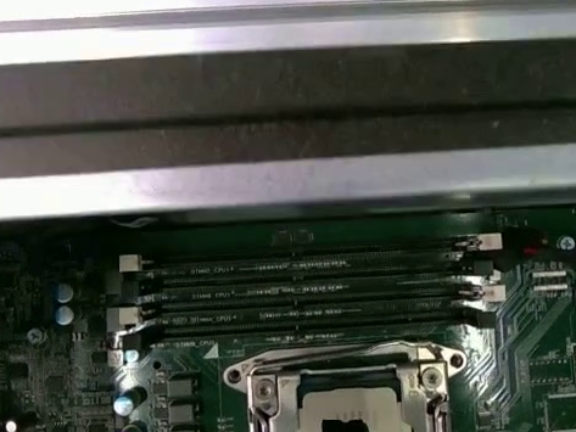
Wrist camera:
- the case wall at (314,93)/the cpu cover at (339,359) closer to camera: the case wall
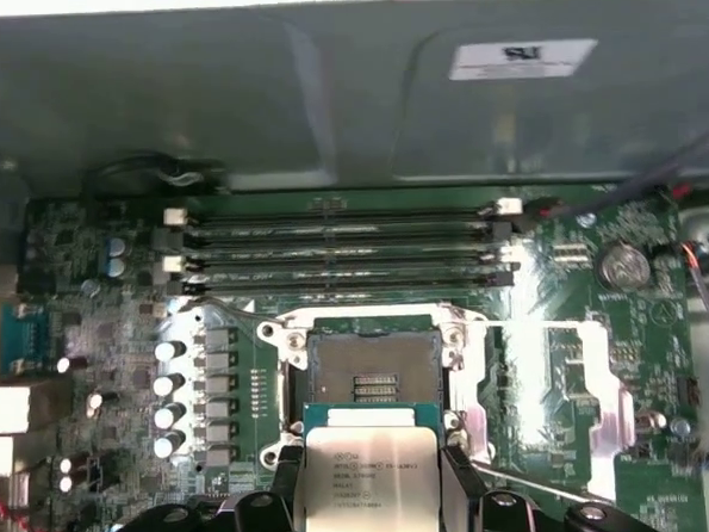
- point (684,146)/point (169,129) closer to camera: point (169,129)
